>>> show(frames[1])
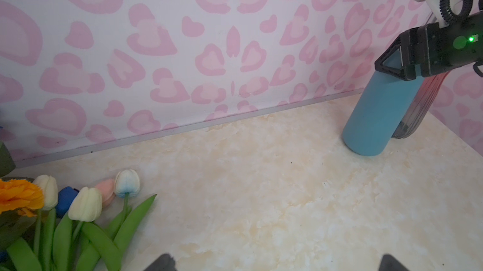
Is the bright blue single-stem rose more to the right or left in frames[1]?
Left.
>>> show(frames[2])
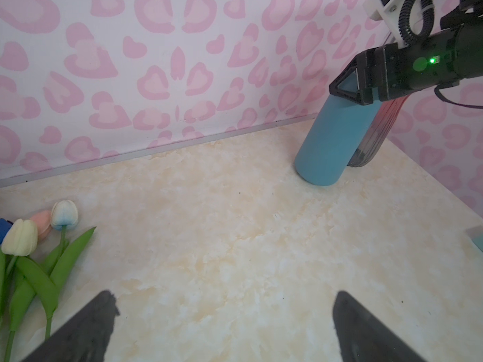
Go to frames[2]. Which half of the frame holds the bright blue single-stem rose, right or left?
Left.
